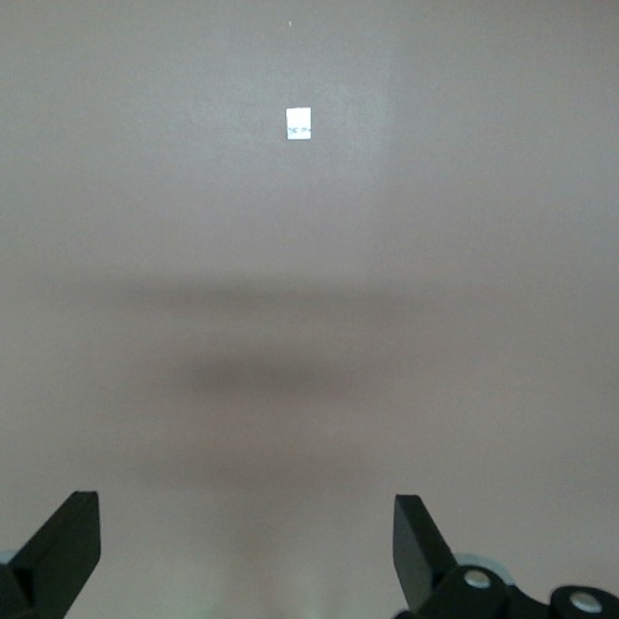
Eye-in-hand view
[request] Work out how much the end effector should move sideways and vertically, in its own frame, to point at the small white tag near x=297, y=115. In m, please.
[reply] Right by 0.027 metres; up by 0.235 metres.
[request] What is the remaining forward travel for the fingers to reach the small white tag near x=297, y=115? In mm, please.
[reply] 368 millimetres.
